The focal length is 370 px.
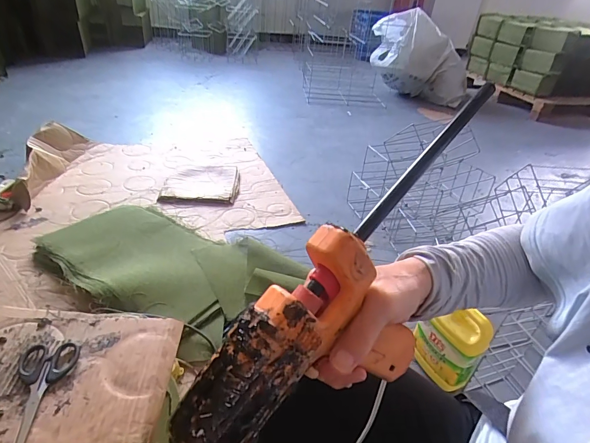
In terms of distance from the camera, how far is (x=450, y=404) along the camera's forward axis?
1.431ft

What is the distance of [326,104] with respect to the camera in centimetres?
247.1

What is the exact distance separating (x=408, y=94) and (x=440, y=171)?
1626mm

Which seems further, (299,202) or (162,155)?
(162,155)

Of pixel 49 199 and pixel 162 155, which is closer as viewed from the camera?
pixel 49 199

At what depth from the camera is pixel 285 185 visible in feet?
5.007

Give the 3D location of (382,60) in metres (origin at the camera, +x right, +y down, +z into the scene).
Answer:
(0.623, -1.152, 2.614)

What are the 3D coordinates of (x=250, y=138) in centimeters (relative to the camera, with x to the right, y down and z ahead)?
(-23.1, -42.9, 189.2)

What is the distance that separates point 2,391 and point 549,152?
8.239ft

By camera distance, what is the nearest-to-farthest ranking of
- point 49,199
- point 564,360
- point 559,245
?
point 564,360 → point 559,245 → point 49,199

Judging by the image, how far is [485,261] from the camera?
34.9 centimetres

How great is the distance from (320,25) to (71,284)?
7.874 ft

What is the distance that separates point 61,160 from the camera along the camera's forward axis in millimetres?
1461

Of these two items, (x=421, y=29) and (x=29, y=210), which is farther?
(x=421, y=29)

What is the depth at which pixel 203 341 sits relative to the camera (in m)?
0.860

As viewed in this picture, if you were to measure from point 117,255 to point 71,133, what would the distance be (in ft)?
2.672

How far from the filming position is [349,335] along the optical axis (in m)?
0.240

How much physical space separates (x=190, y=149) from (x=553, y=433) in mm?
1699

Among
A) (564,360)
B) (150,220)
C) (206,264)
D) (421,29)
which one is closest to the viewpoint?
(564,360)

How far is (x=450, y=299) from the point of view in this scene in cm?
31.8

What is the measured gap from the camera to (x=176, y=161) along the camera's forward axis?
1607mm

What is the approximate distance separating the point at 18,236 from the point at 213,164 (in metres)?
0.743

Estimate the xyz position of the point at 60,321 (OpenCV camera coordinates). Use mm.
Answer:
(-319, 136, 498)
